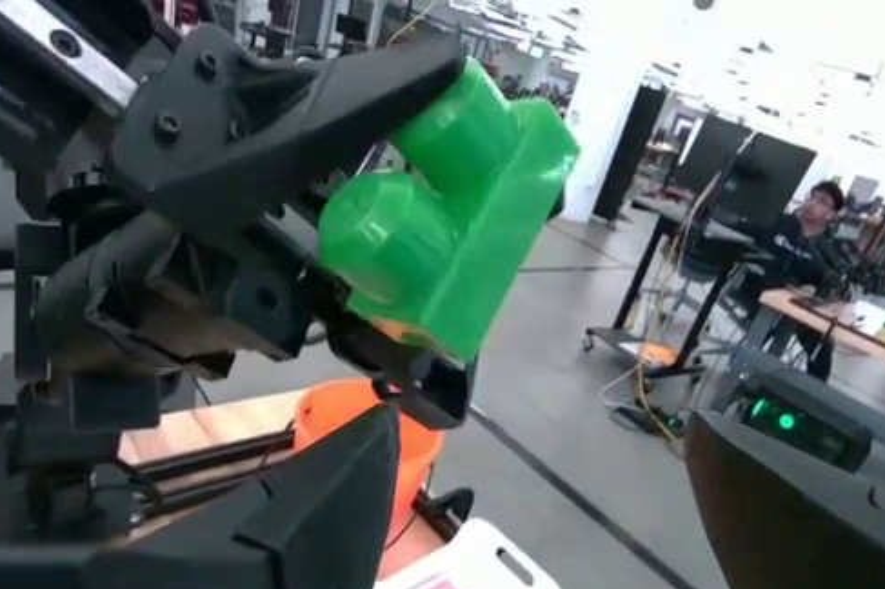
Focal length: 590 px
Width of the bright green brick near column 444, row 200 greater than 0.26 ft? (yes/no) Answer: No
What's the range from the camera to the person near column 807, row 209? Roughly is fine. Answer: The person near column 807, row 209 sits about 11 ft away.
